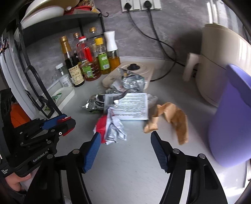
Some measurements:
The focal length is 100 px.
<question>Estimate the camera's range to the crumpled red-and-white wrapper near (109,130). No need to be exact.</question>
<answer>0.17m</answer>
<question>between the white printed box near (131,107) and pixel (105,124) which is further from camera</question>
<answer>The white printed box near (131,107)</answer>
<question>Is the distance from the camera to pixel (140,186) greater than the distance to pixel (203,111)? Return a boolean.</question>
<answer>False</answer>
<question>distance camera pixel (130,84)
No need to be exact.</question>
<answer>0.23m</answer>
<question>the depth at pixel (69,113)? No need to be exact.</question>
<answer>0.29m</answer>
